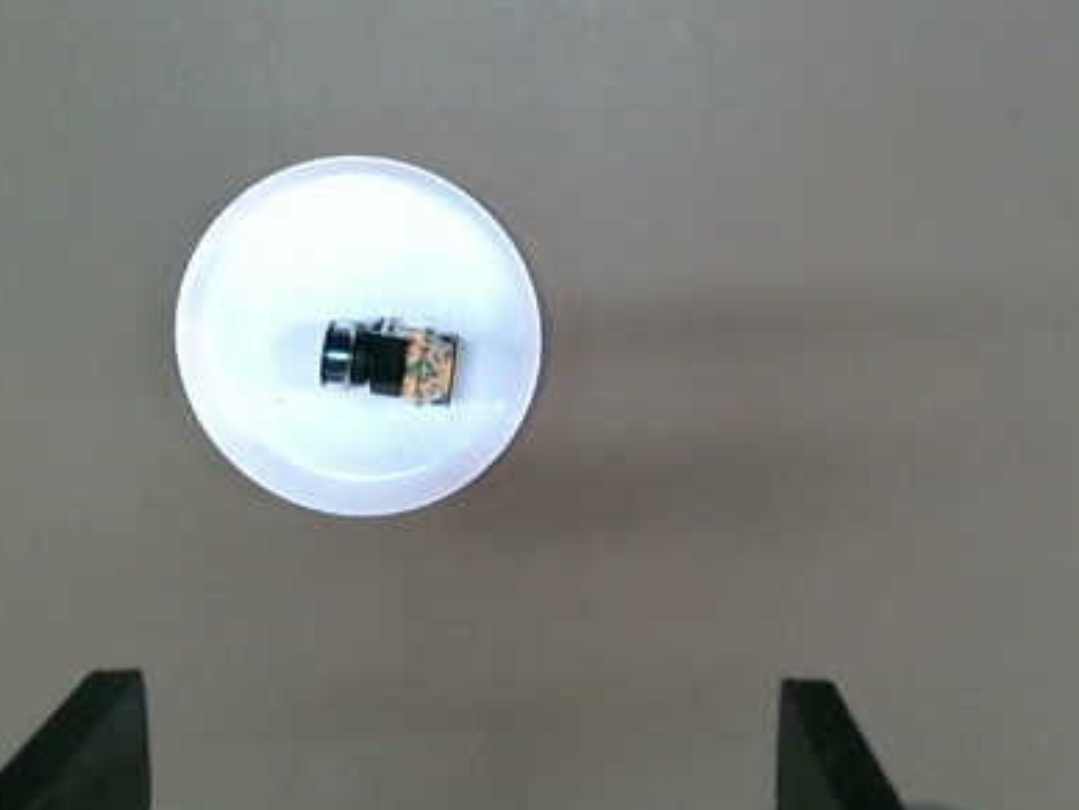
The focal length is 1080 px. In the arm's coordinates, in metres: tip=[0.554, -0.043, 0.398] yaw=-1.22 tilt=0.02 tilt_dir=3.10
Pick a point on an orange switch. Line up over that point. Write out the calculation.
Orange switch: pixel (387, 366)
Where the gripper would land: (522, 325)
Error right in the picture ~ -0.067 m
Error up in the picture ~ -0.017 m
Picture right, in the arm's axes = (cos(yaw), sin(yaw)) = (cos(-1.22), sin(-1.22)) = (0.344, -0.939)
Picture up, in the arm's axes = (-sin(yaw), cos(yaw)) = (0.939, 0.344)
Move = error right * picture right + error up * picture up = -0.067 * (0.344, -0.939) + (-0.017) * (0.939, 0.344) = (-0.039, 0.057) m
Goal = tip + move = (0.554, -0.043) + (-0.039, 0.057) = (0.515, 0.014) m
Distance to move = sqrt((-0.039)**2 + 0.057**2) = 0.069 m
Lined up before the move (within 0.02 m)? 0.069 >= 0.02, so no
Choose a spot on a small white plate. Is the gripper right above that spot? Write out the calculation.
Small white plate: pixel (287, 268)
Where the gripper would land: (522, 325)
Error right in the picture ~ -0.121 m
Error up in the picture ~ 0.029 m
Picture right, in the arm's axes = (cos(yaw), sin(yaw)) = (cos(-1.22), sin(-1.22)) = (0.344, -0.939)
Picture up, in the arm's axes = (-sin(yaw), cos(yaw)) = (0.939, 0.344)
Move = error right * picture right + error up * picture up = -0.121 * (0.344, -0.939) + 0.029 * (0.939, 0.344) = (-0.014, 0.124) m
Goal = tip + move = (0.554, -0.043) + (-0.014, 0.124) = (0.540, 0.081) m
Distance to move = sqrt((-0.014)**2 + 0.124**2) = 0.125 m
Lined up (within 0.02 m)? 0.125 >= 0.02, so no
